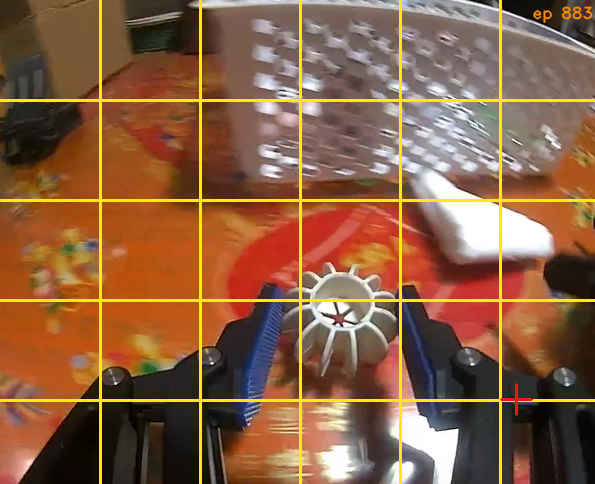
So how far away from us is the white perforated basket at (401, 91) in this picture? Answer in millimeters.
Roughly 157 millimeters.
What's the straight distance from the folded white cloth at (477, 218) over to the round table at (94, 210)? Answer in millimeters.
Roughly 255 millimeters.
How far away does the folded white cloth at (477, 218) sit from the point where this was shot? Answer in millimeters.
Roughly 162 millimeters.
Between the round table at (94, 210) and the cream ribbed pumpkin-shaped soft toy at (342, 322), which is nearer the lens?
The cream ribbed pumpkin-shaped soft toy.
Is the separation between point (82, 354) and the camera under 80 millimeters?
No.
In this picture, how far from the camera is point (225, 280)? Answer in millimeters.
Roughly 175 millimeters.
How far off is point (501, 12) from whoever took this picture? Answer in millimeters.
Roughly 253 millimeters.
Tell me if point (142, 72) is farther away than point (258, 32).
Yes.
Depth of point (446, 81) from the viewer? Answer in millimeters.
Roughly 152 millimeters.
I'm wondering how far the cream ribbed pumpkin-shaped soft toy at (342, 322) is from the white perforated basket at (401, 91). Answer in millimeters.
Roughly 122 millimeters.
